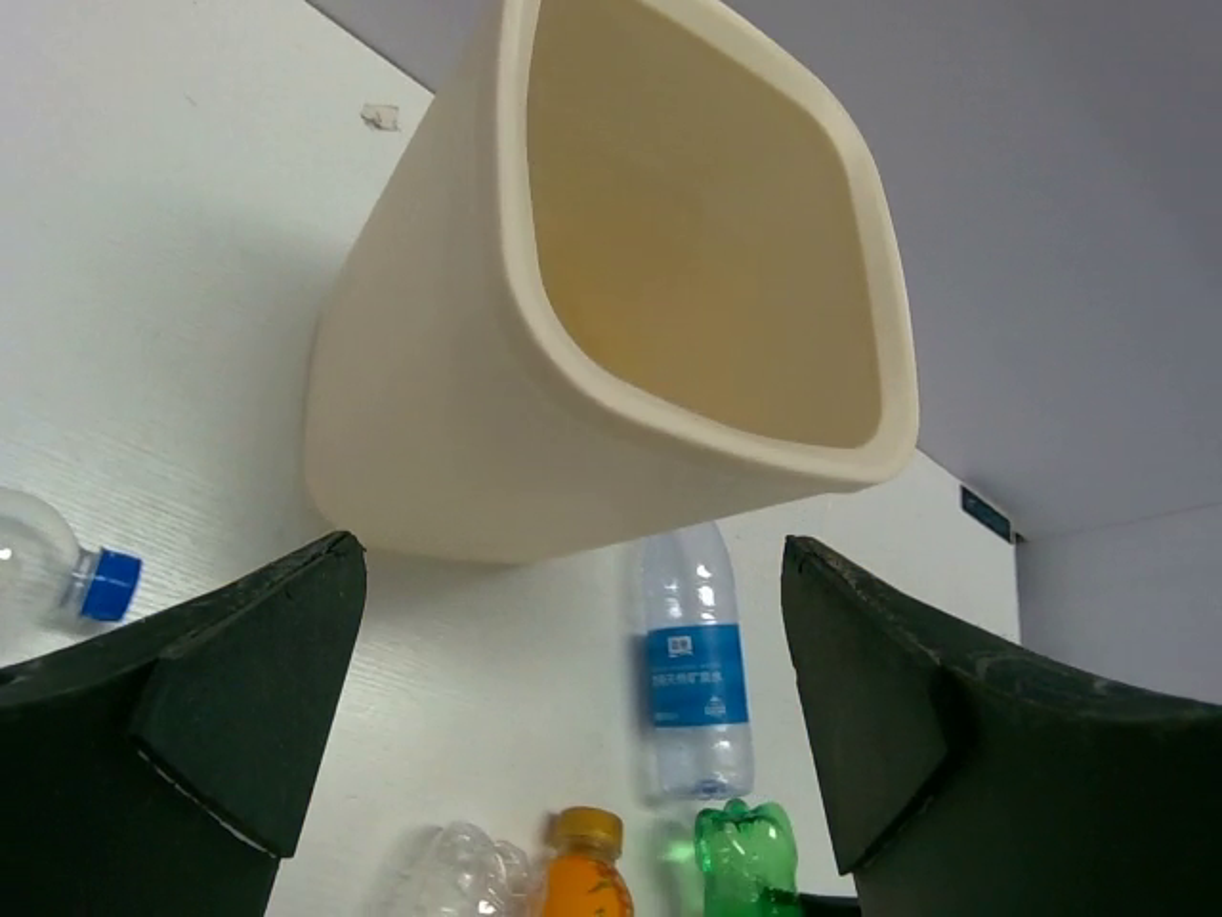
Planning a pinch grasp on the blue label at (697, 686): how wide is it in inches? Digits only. 2.5
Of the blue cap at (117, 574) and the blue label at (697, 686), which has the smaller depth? blue cap
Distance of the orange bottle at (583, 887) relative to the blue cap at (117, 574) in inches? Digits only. 11.0
